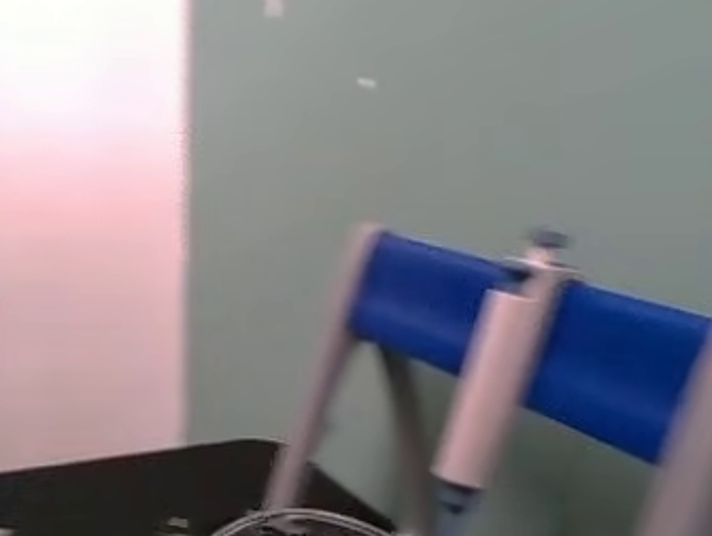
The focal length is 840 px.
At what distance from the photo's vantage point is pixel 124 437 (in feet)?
3.736

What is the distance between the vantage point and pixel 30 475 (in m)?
0.728

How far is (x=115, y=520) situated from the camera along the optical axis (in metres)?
0.668

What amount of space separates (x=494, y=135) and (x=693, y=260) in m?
0.181

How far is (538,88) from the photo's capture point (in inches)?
22.71

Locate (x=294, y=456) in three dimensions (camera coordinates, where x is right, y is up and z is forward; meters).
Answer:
(-0.043, -0.132, 0.579)

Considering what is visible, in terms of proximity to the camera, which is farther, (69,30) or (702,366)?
(69,30)

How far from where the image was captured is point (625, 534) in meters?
0.522

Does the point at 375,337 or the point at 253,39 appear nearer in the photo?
the point at 375,337

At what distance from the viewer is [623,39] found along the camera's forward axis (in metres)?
0.520

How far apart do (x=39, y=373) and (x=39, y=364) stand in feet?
0.039

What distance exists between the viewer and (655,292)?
504mm

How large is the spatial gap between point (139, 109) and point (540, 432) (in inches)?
27.14

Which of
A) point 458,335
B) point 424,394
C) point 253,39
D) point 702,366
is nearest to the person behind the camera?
point 702,366

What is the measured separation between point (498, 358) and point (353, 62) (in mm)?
405

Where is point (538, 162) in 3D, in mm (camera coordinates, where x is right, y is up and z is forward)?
(119, 68, 578)

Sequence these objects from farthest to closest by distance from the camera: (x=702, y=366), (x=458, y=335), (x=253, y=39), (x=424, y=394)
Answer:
1. (x=253, y=39)
2. (x=424, y=394)
3. (x=458, y=335)
4. (x=702, y=366)

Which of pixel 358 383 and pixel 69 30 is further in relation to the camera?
pixel 69 30

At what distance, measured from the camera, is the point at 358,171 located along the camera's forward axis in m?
0.757

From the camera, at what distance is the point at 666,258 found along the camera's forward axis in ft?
1.635

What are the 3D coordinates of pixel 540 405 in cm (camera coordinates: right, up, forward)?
(9.3, -7.0, 43.0)

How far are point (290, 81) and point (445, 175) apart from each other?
261 millimetres

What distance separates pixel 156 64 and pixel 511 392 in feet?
2.523
